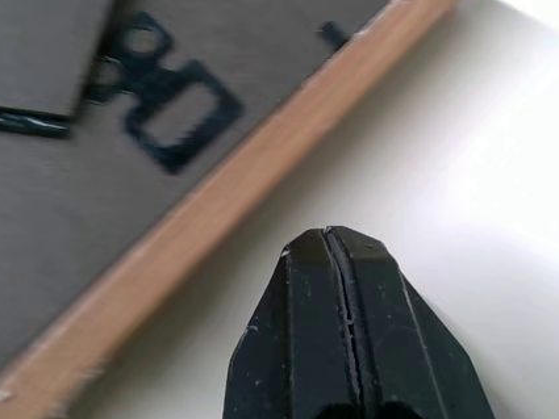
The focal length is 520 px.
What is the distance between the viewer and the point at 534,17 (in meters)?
0.130

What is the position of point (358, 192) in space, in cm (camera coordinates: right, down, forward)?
(1.7, -0.4, 11.3)

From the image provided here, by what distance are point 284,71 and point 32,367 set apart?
2.79 inches

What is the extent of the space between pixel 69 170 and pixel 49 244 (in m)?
0.014

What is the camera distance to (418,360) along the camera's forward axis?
0.063m

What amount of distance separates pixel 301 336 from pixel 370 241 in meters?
0.026

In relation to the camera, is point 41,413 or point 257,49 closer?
point 41,413

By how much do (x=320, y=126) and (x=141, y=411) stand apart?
0.065 m

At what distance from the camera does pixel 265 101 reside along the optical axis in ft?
0.340

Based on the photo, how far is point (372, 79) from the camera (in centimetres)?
11.2

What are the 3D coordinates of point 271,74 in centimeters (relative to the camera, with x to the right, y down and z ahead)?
(-0.2, -2.7, 10.5)

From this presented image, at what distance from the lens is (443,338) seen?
68 millimetres

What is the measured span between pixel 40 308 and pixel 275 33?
0.226 ft

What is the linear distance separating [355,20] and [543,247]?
0.062 meters

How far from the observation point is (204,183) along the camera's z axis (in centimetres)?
9.8

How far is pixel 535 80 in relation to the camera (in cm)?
12.2

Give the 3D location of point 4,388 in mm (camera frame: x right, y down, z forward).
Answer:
(-43, 28, 81)

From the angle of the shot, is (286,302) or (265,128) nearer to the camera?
(286,302)

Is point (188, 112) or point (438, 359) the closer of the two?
point (438, 359)

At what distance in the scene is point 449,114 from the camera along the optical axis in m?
0.120

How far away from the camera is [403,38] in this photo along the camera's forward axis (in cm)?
11.2
